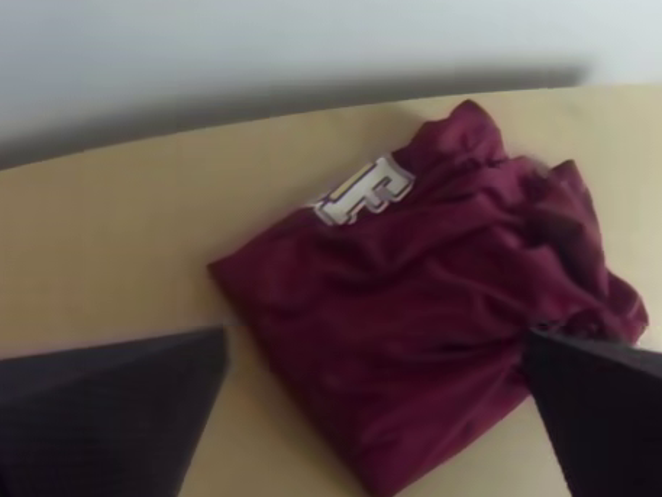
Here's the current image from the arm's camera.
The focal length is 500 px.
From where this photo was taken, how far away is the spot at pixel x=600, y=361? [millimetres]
Around 72 millimetres.
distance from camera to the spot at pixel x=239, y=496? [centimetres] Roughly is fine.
Roughly 29 centimetres.
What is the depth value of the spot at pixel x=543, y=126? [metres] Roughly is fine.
Looks like 0.52 metres.
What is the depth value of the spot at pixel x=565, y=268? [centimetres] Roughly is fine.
Looks like 37 centimetres.
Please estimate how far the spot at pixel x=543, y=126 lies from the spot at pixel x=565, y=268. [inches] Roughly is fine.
Looks like 9 inches.
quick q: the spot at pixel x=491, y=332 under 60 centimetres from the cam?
yes
